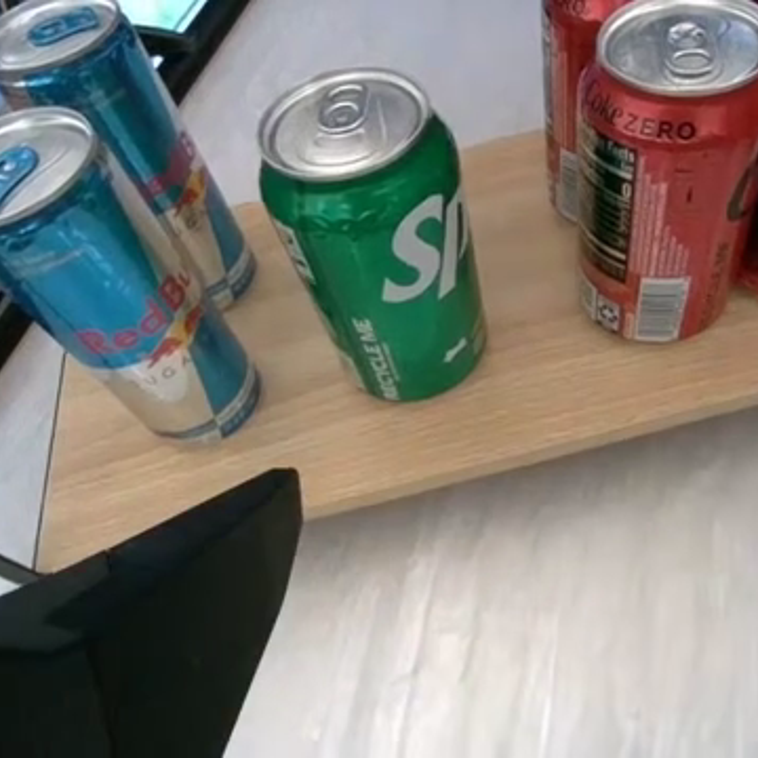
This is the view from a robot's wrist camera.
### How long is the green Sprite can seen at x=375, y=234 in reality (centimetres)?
12.6 cm.

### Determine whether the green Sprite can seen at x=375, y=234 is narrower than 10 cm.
Yes.

